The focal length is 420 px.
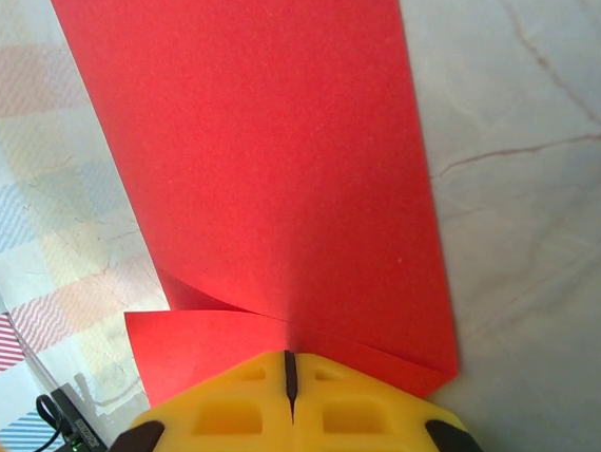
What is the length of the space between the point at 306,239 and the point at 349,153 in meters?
0.02

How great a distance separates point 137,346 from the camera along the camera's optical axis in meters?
0.13

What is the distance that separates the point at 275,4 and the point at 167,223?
69mm

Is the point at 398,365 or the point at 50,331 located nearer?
the point at 398,365

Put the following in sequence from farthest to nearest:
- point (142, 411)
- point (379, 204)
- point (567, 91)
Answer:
point (142, 411), point (379, 204), point (567, 91)

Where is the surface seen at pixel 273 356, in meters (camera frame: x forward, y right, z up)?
(0.086, -0.006, -0.027)

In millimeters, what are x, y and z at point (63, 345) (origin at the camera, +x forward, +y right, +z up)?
(319, -186, -94)

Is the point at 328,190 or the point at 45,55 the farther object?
the point at 45,55

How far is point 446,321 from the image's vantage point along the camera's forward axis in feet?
0.20

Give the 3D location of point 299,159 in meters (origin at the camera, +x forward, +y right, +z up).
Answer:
(0.070, 0.000, 0.011)

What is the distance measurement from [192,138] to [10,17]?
10.8 centimetres

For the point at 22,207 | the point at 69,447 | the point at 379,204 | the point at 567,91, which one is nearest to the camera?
the point at 567,91

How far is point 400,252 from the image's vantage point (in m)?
0.06

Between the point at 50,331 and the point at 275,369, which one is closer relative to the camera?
the point at 275,369

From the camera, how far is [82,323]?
24.0 cm

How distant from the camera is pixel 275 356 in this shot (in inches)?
3.40

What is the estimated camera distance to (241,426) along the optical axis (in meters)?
0.07

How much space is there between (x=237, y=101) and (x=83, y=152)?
0.09 meters

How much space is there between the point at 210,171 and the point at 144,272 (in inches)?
2.64

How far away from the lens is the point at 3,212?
0.957 feet

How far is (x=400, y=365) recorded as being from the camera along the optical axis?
72mm

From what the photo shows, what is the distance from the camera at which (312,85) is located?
0.06 meters

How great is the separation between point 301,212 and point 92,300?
0.17 meters
